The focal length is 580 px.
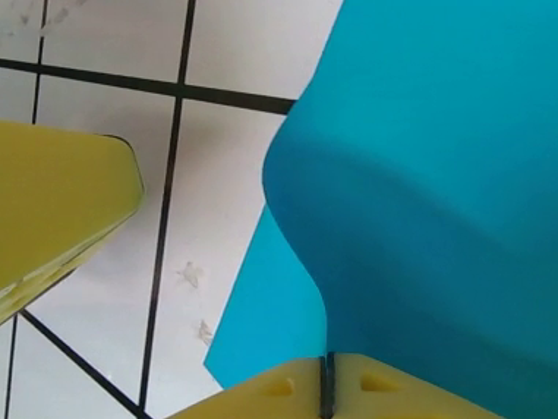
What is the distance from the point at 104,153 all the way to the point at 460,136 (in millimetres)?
68

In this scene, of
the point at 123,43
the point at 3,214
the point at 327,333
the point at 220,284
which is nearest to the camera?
the point at 3,214

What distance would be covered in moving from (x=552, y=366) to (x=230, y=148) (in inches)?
3.64

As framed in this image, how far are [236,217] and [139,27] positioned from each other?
7.5cm

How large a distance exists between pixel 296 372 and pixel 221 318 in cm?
7.4

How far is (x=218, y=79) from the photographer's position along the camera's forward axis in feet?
0.508

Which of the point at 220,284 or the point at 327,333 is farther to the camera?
the point at 220,284

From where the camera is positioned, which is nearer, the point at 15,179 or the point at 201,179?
the point at 15,179

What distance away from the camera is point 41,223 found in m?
0.105

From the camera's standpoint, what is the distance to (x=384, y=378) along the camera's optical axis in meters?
0.081

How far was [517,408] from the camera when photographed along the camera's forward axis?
9.6 centimetres

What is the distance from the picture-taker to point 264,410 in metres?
0.074

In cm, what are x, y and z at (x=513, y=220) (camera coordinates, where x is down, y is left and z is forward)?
(0.2, -4.0, 9.6)

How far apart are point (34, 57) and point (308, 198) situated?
0.538ft

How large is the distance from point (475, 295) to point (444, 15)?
0.051m

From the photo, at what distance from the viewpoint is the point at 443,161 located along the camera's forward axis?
10.4 cm

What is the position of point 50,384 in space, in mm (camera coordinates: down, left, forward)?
(67, 88, 232)

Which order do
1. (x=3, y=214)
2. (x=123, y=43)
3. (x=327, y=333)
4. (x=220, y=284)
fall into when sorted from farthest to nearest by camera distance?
(x=123, y=43)
(x=220, y=284)
(x=327, y=333)
(x=3, y=214)

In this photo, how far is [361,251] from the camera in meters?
0.119

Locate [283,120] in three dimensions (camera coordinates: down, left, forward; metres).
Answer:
(-0.021, -0.001, 0.138)

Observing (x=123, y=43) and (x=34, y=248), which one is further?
(x=123, y=43)

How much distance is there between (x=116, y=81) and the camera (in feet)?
0.633

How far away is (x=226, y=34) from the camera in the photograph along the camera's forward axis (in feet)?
0.499
